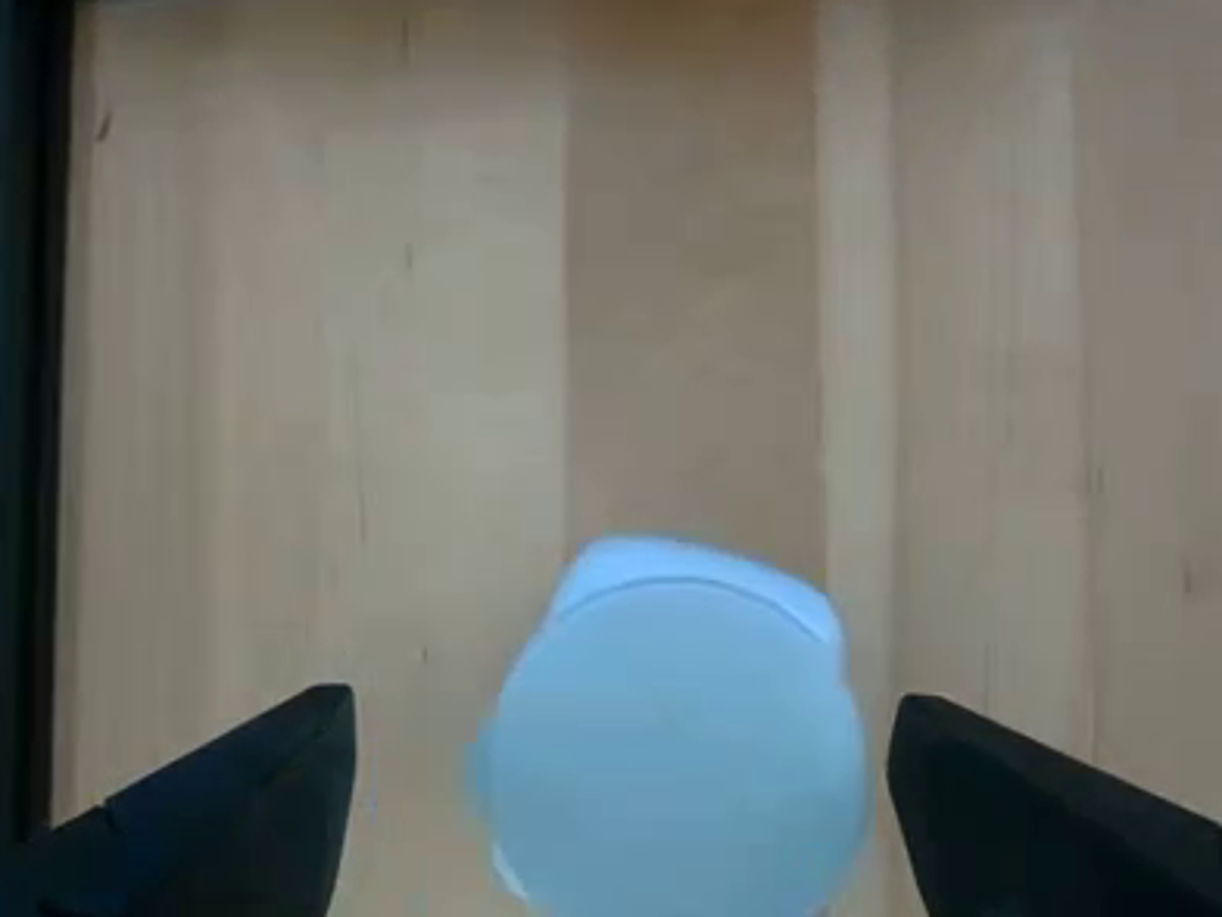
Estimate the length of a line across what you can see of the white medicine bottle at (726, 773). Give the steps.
Real span ~ 3.7 cm
Edge pixels: (503, 682), (860, 829)
Span in the image = sqrt((860 - 503)**2 + (829 - 682)**2) = 386 px
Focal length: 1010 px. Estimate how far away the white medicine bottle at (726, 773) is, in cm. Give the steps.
Depth = focal length * real span / span in the image = 1010 * 3.7 / 386 = 9.7 cm
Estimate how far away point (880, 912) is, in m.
0.18
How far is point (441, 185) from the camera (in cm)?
19.0
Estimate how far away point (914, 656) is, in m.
0.18
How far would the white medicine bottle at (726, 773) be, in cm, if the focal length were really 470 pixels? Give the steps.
Depth = focal length * real span / span in the image = 470 * 3.7 / 386 = 4.5 cm
